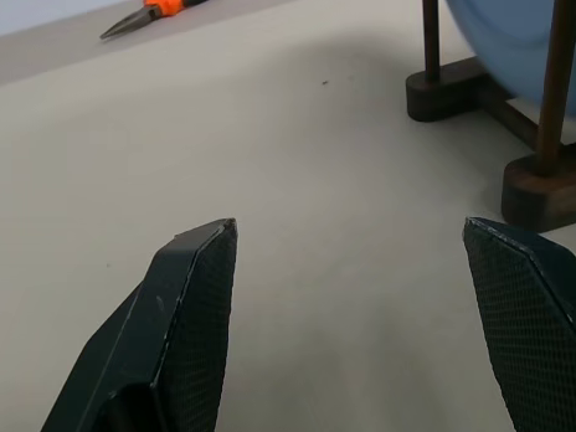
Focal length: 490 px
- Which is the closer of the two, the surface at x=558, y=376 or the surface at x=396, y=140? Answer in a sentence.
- Depth-wise, of the surface at x=558, y=376 and the surface at x=396, y=140, the nearer is the surface at x=558, y=376.
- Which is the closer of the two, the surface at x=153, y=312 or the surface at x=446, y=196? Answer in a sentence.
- Depth-wise, of the surface at x=153, y=312 and the surface at x=446, y=196, the nearer is the surface at x=153, y=312.
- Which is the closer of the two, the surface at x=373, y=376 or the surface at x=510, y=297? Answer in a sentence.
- Depth-wise, of the surface at x=373, y=376 and the surface at x=510, y=297, the nearer is the surface at x=510, y=297.
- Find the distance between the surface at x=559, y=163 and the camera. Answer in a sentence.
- Along the camera's viewing axis, the surface at x=559, y=163 is 179 mm out.
